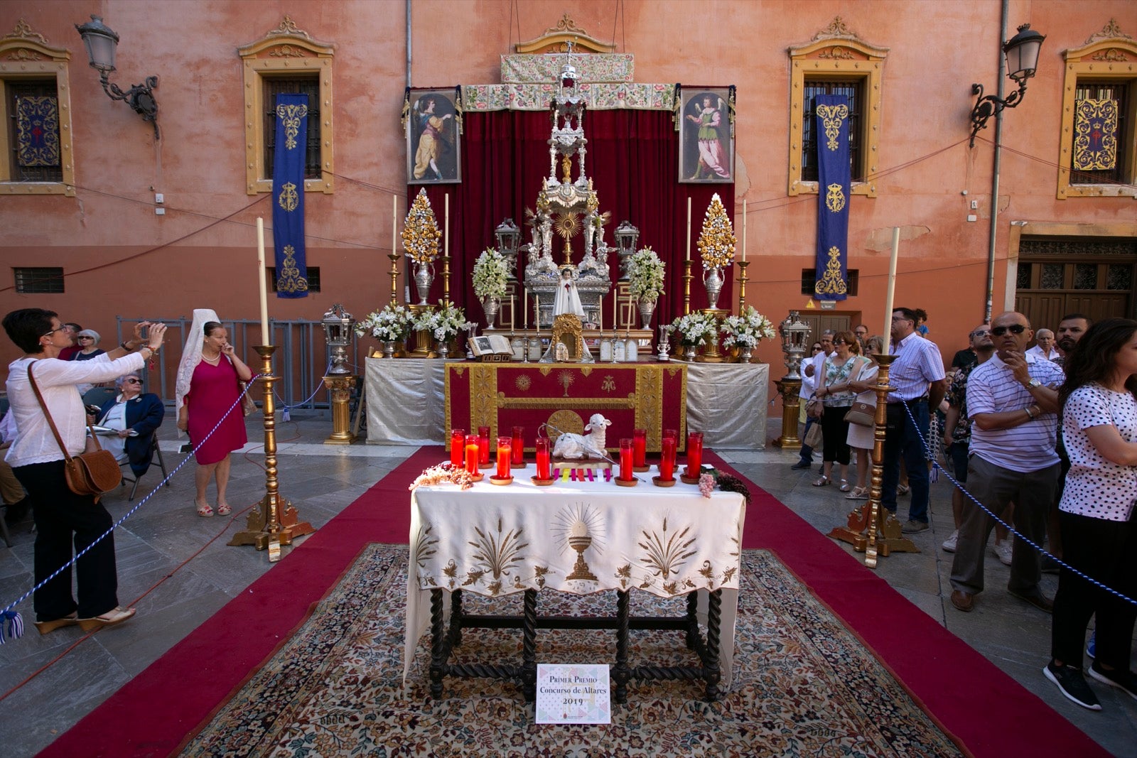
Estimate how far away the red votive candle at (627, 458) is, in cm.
260.9
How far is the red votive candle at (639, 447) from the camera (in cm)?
285.5
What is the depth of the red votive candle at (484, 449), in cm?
290.2
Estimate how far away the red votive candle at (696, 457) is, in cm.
271.3
